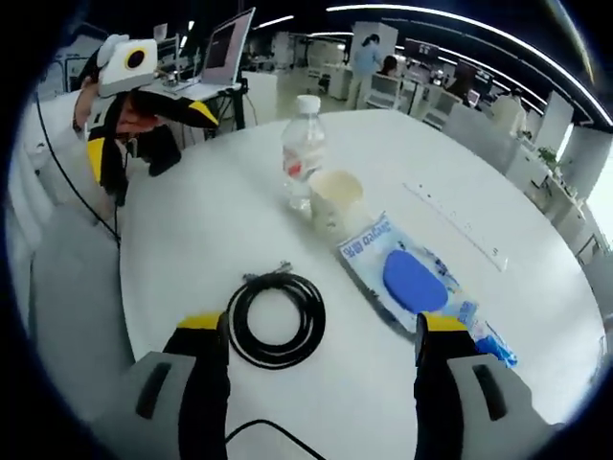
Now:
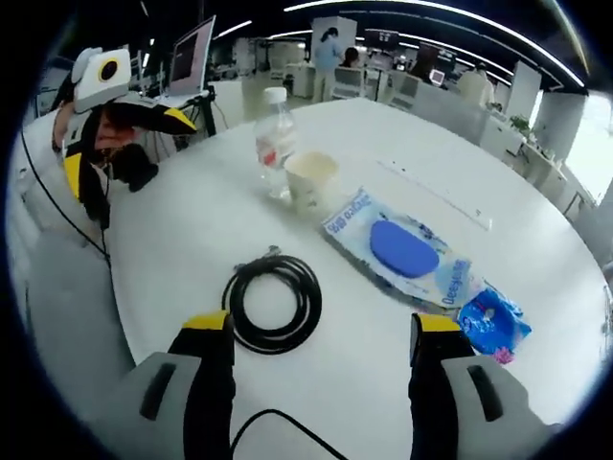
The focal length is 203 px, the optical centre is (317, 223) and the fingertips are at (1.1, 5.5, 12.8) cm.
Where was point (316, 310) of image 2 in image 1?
[318, 331]
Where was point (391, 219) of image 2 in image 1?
[408, 250]
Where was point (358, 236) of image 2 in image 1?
[373, 264]
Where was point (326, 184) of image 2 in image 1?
[349, 207]
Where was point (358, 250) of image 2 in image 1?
[370, 279]
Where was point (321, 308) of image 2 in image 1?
[324, 330]
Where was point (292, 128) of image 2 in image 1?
[321, 143]
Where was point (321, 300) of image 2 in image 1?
[324, 323]
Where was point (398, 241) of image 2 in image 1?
[412, 274]
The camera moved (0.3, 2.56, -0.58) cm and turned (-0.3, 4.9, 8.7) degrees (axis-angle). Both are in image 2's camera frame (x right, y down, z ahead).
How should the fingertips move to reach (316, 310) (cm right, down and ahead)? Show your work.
Match in image 1: (318, 331)
Lens distortion: too large to triangulate
Depth by eye ≈ 19.8 cm
Right of the camera ≈ -0.2 cm
Down from the camera ≈ 9.1 cm
Offset = (right, down, depth) - fingertips = (-0.2, 9.1, 19.8) - (1.1, 5.5, 12.8) = (-1.3, 3.6, 7.0) cm
Is that point where the fingertips would close? no
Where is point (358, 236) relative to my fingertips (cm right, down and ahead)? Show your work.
Match in image 1: (373, 264)
Lens distortion: small
Corrected for the turn = (373, 264) rotated by (0.3, -4.9, -8.7) degrees = (360, 255)
Parallax in y = 255 - 236 = 19 px
Pixels from centre = 255 - 223 = 32 px
Depth = (focal length × move down - pixels from centre × move ahead) / parallax = (203 × 2.56 - 32 × (-0.58)) / 19 = (519.68 - (-18.56)) / 19 = 538.24 / 19 = 28.3 cm
Right of the camera = (x - centre x) × depth / focal length = (358 - 317) × 28.3 / 203 = 5.7 cm
Down from the camera = (y - centre y) × depth / focal length = (236 - 223) × 28.3 / 203 = 1.8 cm
Offset = (right, down, depth) - fingertips = (5.7, 1.8, 28.3) - (1.1, 5.5, 12.8) = (4.6, -3.7, 15.5) cm
Is that point where the fingertips would close? no
